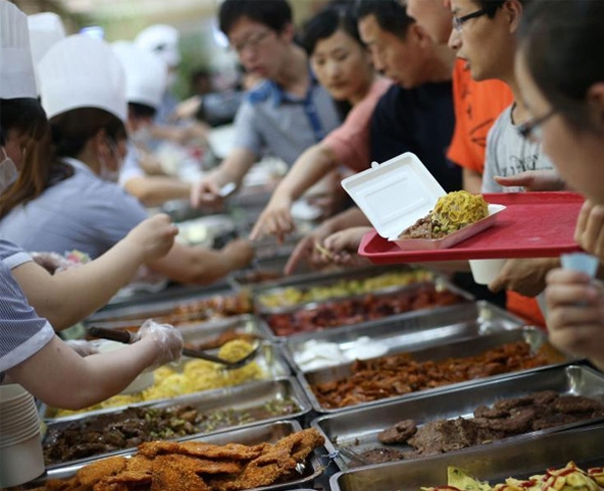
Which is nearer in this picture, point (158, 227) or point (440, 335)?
point (158, 227)

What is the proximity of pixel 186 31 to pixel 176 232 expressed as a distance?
53.9 ft

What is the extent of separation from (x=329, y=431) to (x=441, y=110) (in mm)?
1520

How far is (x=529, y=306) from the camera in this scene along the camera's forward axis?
2.76 meters

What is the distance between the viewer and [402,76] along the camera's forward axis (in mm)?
3047

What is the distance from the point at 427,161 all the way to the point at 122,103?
1.33 metres

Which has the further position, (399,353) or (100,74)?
(100,74)

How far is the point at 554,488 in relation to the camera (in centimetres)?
157

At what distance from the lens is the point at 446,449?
6.07 ft

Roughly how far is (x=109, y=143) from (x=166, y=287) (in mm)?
1319

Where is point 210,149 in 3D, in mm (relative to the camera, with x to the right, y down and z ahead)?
(-1027, -1084, 8648)

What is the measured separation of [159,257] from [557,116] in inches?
59.4

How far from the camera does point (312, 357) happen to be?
2717 mm

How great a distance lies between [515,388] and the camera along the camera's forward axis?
2221 millimetres

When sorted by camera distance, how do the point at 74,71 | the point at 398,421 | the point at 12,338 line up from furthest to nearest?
the point at 74,71, the point at 398,421, the point at 12,338

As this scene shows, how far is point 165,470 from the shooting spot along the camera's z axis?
5.90 ft

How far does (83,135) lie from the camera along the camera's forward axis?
3123 millimetres

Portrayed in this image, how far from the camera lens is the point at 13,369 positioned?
5.35 feet

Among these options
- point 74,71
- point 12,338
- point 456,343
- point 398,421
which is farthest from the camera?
point 74,71

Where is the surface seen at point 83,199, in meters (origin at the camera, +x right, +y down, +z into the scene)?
(-0.79, -0.17, 2.77)

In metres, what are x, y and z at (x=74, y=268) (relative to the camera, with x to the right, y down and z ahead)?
(-0.65, 0.07, 2.21)

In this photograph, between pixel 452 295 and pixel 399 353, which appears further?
pixel 452 295

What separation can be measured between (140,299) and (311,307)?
1.06 m
